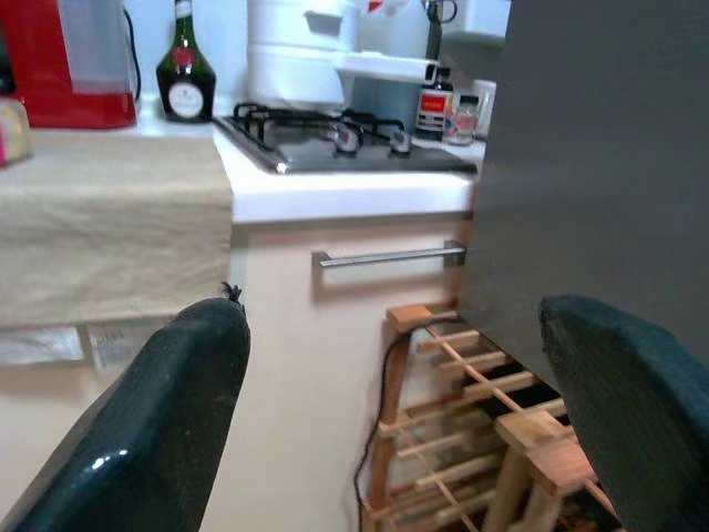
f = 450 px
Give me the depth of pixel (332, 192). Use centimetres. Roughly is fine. 49 cm
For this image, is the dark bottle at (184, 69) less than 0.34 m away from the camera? nope
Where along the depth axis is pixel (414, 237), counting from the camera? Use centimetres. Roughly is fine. 56 cm
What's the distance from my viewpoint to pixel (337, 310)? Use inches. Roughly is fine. 22 in
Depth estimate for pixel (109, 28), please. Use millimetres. 627 mm
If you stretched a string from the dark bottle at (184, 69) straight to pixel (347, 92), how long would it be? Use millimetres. 280 mm
